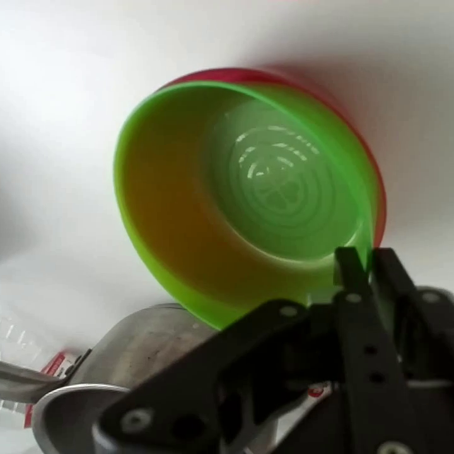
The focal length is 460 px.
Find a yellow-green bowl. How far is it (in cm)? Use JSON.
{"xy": [246, 201], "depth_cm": 24.1}
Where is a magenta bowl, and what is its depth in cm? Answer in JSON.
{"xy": [256, 75], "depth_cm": 17.6}
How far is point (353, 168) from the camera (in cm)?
16.9
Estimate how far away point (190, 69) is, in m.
0.219
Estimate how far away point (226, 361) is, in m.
0.101
